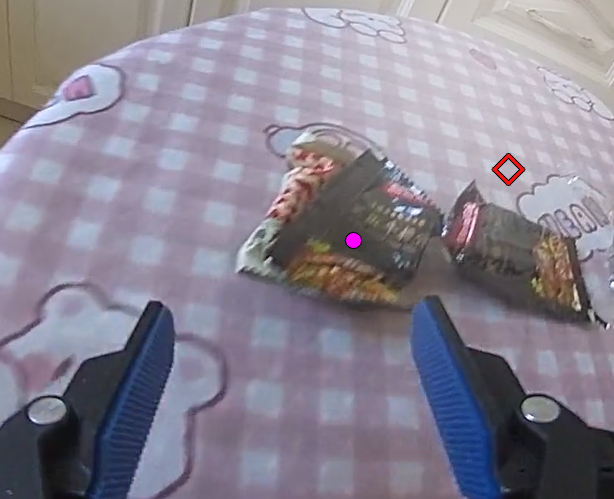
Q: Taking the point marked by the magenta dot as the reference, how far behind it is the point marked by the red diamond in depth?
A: 0.087 metres
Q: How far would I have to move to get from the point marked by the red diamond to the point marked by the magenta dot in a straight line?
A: 0.142 metres
